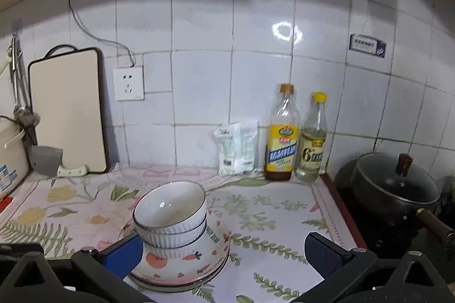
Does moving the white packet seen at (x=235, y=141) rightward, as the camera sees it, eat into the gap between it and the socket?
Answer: No.
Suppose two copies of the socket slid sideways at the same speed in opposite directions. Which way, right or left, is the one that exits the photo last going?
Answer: Right.
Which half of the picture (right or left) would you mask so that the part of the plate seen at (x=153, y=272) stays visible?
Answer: Right.
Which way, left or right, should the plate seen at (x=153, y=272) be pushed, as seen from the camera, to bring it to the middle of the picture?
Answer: Right.
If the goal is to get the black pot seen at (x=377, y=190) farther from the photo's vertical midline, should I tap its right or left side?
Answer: Left.
